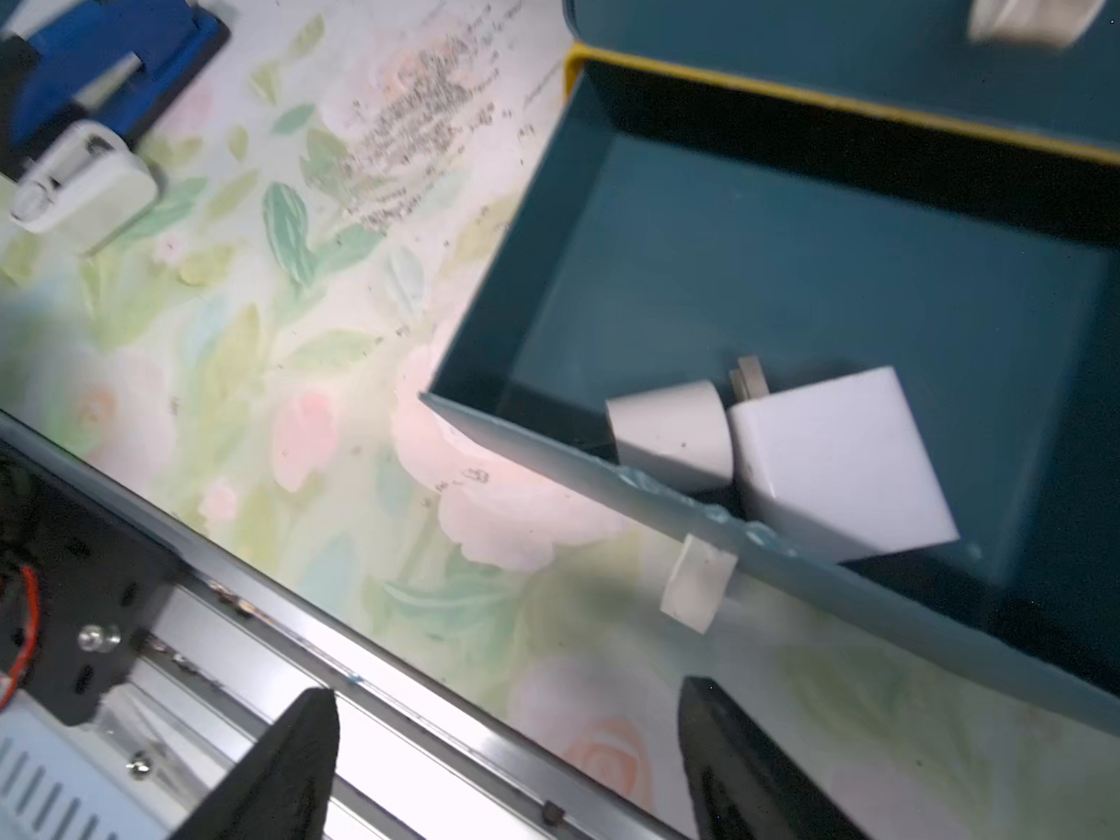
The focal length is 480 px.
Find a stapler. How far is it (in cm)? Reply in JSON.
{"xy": [3, 115], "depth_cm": 23.9}
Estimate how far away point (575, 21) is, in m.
0.14
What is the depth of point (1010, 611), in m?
0.15
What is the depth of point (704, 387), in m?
0.16
